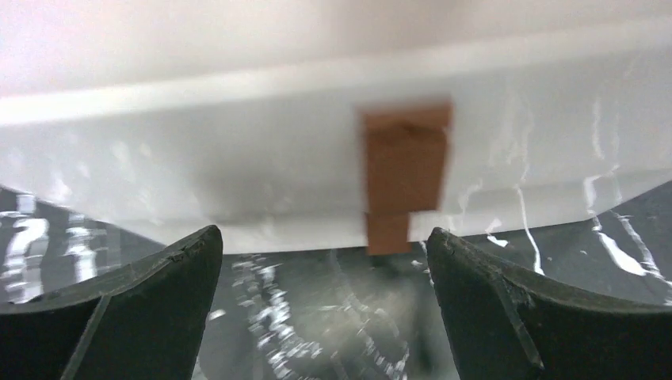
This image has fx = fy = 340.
Is the spot at pixel <100, 364> less than 4 centimetres away from where the picture was taken?
=> No
distance camera the spot at pixel <427, 337>
Use cm. Digits only.
=> 18.3
Determine whether the spot at pixel <502, 302> is located at a distance greater than 20 centimetres from the camera.
=> No
Tell me if the spot at pixel <284, 340> is nearer to the camera than 30 centimetres.
=> Yes
Give the depth of the spot at pixel <370, 360> relative to the camera. Use cm. Digits only.
=> 18.1
